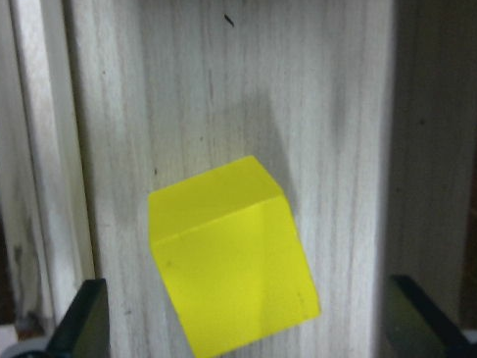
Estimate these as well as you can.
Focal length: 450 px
- Exercise: find the lateral displacement from the fingertips to the block seen at <230, 255>.
- Something like 5 mm to the left.
- Using the camera on the wrist, should the hand be nudged up or down to point right at the block seen at <230, 255>?
- Up from the camera's view.
